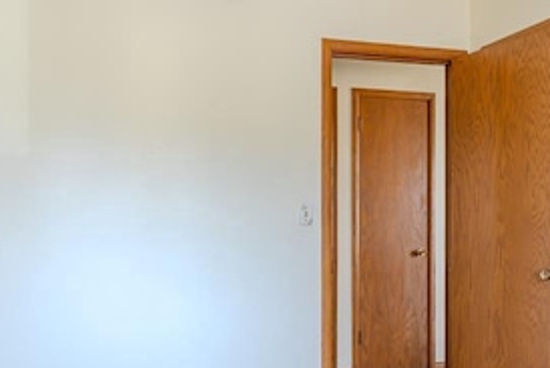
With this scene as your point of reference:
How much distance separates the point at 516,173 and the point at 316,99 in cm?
107

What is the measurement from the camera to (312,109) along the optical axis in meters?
3.04

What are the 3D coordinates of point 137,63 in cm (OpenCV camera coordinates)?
(-67, -58, 279)

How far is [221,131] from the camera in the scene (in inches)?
114

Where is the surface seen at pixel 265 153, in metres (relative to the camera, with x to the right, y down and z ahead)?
(-0.05, -0.15, 2.95)

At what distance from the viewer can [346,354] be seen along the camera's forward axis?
13.6 ft

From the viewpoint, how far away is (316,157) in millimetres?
3038

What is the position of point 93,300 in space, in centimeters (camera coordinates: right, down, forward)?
(-87, 56, 266)

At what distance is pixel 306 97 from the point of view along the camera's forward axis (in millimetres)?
3036

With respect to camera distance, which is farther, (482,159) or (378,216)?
(378,216)

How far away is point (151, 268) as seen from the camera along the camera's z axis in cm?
275

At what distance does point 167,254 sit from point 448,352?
5.57 feet

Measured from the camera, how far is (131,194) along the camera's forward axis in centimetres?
274

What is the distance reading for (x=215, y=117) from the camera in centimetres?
289

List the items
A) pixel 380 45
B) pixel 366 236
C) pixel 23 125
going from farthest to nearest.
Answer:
pixel 366 236
pixel 380 45
pixel 23 125

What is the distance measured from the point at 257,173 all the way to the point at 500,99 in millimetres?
1294

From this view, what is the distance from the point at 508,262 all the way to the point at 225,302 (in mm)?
1426

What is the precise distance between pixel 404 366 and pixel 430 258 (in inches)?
33.5

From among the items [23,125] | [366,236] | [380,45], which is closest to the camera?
[23,125]

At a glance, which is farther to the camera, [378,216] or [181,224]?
[378,216]

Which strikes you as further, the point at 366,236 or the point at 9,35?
the point at 366,236

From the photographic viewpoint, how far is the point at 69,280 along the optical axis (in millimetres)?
2634

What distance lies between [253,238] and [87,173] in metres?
0.88
